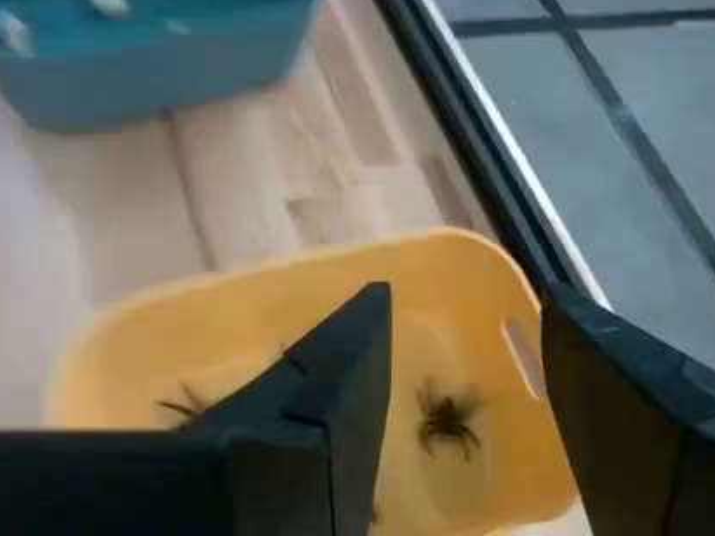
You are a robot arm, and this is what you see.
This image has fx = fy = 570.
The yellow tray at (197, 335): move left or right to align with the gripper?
right
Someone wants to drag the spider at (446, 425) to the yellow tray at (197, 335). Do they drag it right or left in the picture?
left
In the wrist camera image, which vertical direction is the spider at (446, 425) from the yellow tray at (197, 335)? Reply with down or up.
down
